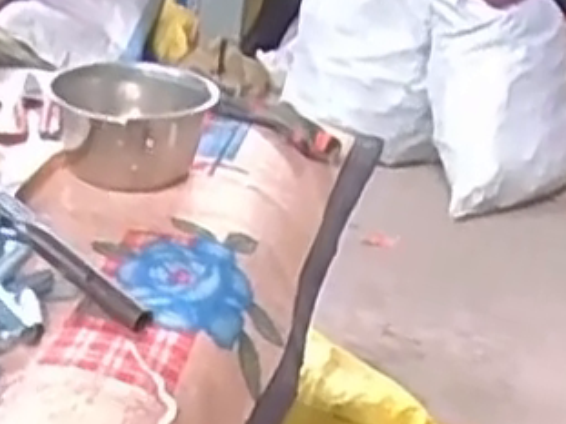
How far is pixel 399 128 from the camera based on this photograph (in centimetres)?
246.5

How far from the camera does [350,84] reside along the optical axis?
2433mm

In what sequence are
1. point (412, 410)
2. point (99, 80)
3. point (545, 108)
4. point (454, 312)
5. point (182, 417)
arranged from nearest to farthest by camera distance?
point (182, 417) → point (99, 80) → point (412, 410) → point (454, 312) → point (545, 108)

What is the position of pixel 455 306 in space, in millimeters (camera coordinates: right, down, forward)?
(269, 147, 1808)

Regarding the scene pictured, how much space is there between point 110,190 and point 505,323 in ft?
3.674

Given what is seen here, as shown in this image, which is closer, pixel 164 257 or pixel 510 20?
pixel 164 257

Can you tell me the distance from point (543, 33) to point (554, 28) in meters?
0.065

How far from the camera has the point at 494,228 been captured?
7.594ft

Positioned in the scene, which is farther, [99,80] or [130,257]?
[99,80]

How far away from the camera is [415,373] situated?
70.18 inches

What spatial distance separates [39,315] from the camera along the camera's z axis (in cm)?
61.9

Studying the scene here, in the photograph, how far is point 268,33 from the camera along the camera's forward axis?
2.656 m

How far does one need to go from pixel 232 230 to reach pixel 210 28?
1837mm

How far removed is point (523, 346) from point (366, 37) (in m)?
0.858

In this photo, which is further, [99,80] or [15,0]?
[15,0]

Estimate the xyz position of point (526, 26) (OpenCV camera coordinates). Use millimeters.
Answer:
(495, -377, 2356)

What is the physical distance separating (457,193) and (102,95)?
5.032ft

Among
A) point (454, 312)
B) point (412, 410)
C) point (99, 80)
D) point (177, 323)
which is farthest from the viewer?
point (454, 312)

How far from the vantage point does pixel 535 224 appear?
239.1 centimetres

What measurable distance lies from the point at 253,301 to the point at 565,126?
5.589ft

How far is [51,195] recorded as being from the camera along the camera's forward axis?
791 mm

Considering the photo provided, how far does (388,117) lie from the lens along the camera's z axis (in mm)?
2477

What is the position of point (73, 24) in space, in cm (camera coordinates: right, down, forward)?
(-45.8, -41.0, 250.9)
